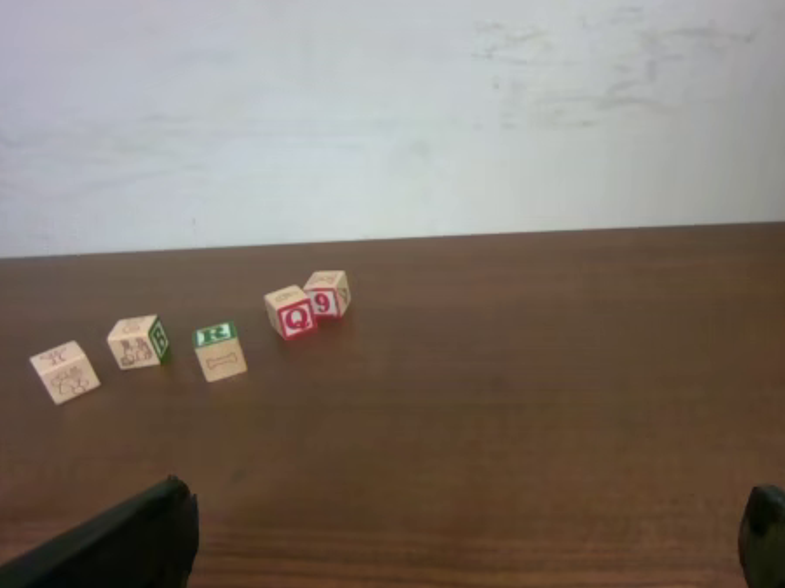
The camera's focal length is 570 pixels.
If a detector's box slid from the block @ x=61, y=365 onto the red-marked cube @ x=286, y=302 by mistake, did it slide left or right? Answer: right
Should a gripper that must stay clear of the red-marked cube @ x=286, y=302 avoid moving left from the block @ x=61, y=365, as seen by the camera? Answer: no
